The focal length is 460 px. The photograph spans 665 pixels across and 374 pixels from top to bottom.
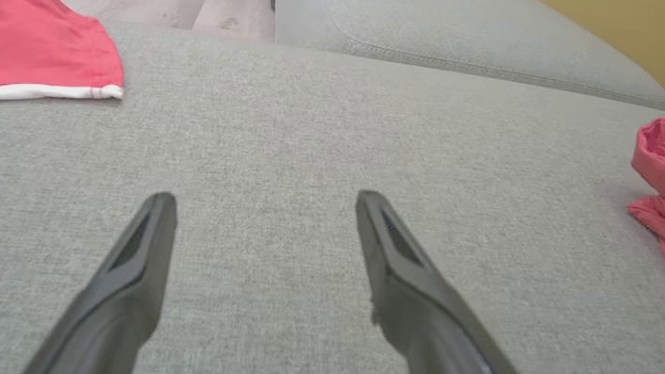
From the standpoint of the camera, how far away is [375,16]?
0.68m

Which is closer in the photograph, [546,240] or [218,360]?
[218,360]

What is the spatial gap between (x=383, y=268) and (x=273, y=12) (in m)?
1.86

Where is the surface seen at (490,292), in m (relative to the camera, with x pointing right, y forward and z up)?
(0.068, 0.215, -0.046)

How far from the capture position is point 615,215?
0.29 m

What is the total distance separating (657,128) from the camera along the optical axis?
0.29m

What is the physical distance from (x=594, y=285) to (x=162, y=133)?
230 millimetres

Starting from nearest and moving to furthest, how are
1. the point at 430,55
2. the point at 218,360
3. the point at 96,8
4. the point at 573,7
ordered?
the point at 218,360, the point at 430,55, the point at 573,7, the point at 96,8

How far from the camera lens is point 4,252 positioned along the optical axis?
6.45 inches

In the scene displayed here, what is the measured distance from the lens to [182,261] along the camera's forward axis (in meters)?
0.18

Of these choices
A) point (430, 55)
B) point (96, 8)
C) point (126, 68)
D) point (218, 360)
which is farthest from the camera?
point (96, 8)

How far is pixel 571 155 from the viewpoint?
33.9 centimetres

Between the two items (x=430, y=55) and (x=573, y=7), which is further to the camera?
(x=573, y=7)

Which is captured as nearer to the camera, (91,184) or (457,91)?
(91,184)

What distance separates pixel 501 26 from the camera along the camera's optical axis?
740 mm

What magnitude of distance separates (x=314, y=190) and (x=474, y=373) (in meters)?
0.17

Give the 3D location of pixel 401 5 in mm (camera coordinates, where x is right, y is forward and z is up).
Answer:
(104, 720, 281)

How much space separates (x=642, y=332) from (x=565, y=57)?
59.1cm

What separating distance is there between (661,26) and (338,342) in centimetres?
95.3

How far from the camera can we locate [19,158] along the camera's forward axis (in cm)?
20.3

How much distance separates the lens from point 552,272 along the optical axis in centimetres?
23.5

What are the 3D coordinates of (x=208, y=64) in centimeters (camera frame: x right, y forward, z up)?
(-9.4, 33.8, 9.3)

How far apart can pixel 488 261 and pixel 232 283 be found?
0.12m
